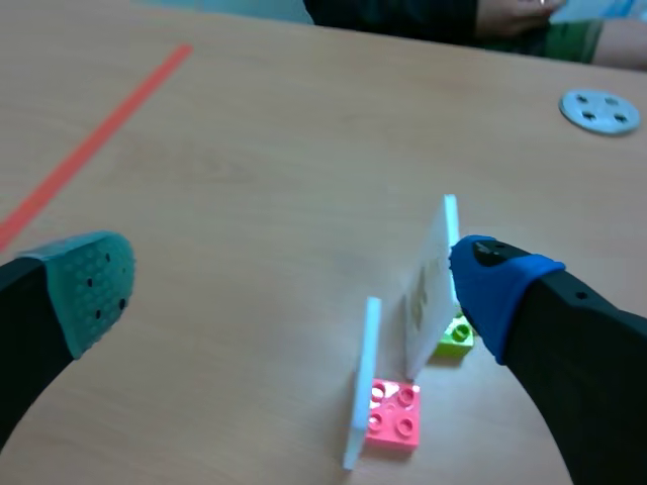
Point x=348, y=397 appears at a camera distance of 10 inches.
Point x=425, y=276 appears at a camera distance of 9 inches.
Point x=306, y=107 appears at a camera distance of 17 inches.
Point x=31, y=315 appears at a camera distance of 3 inches.
Point x=506, y=457 appears at a camera distance of 9 inches.
Point x=554, y=201 appears at a camera distance of 14 inches.
Relative to the camera, point x=110, y=444 sits at a depth of 9 inches.
